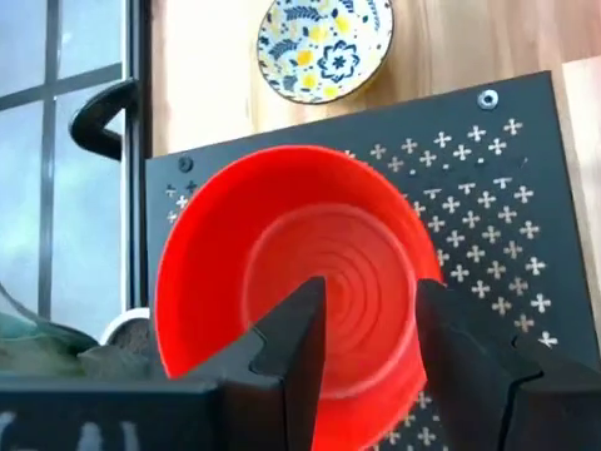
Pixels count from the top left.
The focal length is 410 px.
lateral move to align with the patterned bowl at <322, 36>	left by 2.9cm
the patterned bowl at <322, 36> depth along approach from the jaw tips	32.0cm
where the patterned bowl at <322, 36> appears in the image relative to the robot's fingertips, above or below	above
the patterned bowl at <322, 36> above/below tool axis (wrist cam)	up by 9.6cm
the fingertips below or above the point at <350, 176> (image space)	below
